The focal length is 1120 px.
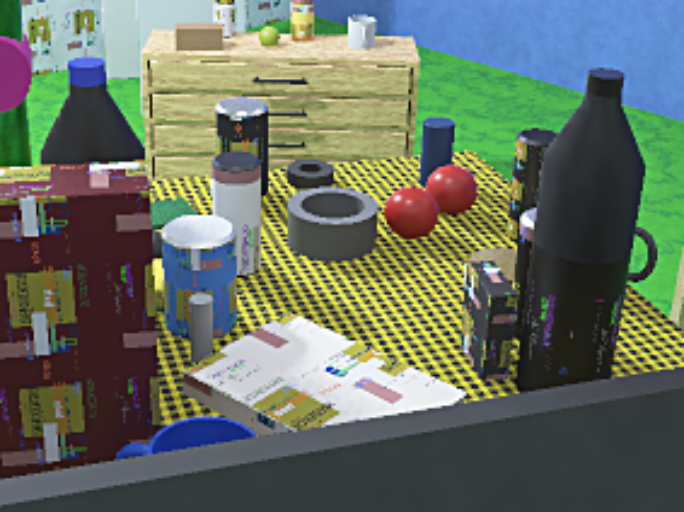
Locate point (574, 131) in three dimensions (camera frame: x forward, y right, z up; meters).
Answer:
(0.946, 0.196, 0.105)

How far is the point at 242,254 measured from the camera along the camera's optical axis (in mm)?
1237

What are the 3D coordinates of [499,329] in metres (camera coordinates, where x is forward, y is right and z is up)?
(1.057, 0.148, -0.069)

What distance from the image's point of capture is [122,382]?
829mm

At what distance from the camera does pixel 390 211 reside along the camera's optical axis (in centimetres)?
133.5

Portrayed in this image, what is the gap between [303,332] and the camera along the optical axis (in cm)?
110.1

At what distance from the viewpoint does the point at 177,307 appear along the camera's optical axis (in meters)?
1.113

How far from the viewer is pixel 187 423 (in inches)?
33.11

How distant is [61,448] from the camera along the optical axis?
0.843 meters

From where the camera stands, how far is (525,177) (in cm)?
131.2

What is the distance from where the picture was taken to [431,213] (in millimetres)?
1330
